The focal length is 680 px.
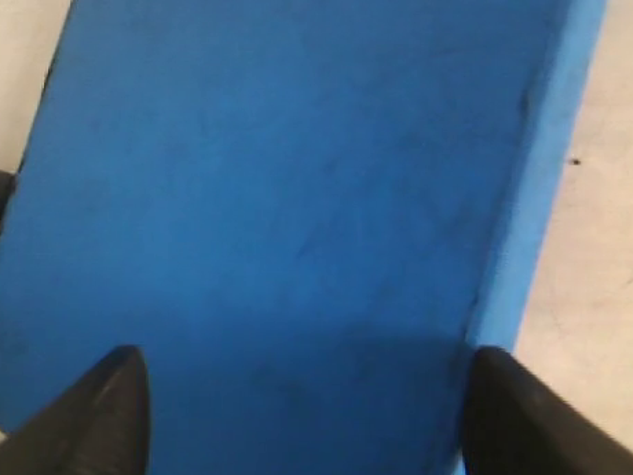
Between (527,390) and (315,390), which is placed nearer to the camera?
(527,390)

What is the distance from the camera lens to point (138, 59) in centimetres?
16.9

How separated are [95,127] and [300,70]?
62mm

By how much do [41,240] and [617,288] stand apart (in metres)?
0.139

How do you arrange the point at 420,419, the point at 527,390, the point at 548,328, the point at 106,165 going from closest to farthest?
the point at 527,390
the point at 420,419
the point at 548,328
the point at 106,165

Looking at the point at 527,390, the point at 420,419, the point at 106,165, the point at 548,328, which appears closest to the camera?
the point at 527,390

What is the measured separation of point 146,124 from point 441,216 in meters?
0.080

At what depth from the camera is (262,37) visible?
0.493ft

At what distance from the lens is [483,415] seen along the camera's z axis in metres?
0.108

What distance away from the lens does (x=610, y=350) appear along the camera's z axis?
5.40 inches

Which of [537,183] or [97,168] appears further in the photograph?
[97,168]

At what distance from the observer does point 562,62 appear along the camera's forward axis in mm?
120

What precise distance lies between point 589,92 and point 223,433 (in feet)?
0.347

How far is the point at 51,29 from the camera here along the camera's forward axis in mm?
233

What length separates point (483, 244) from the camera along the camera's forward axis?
119mm

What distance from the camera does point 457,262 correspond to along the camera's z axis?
121 millimetres

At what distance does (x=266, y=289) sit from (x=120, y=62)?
0.075 meters

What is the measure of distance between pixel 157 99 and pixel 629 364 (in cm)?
11.9

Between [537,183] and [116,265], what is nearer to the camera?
[537,183]

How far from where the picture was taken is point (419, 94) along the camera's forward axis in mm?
129

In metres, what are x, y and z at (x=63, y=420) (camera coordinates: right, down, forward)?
(-0.033, 0.024, 0.089)

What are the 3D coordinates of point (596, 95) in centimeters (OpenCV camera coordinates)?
(6.0, -3.0, 14.5)

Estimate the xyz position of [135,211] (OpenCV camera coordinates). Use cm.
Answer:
(-4.4, -0.6, 16.3)
